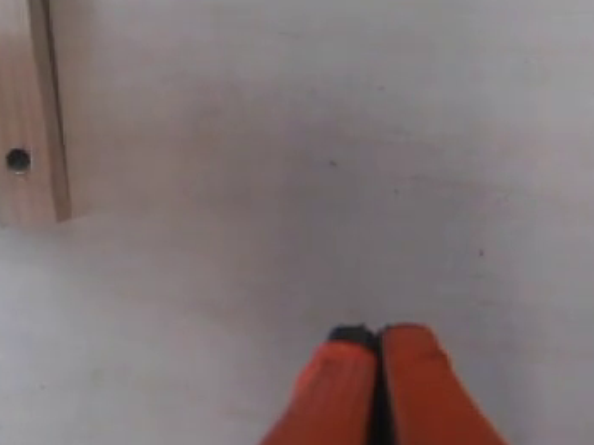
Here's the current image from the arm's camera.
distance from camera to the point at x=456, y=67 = 214 mm
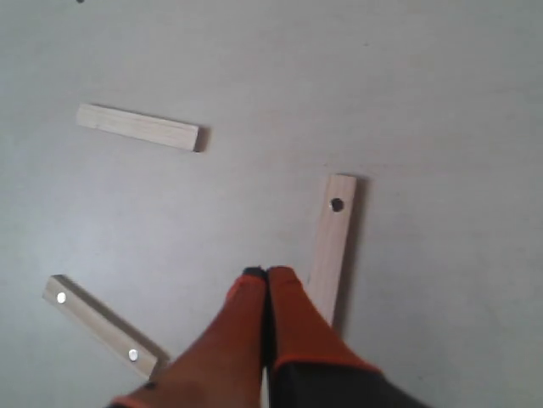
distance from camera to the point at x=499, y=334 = 215 mm
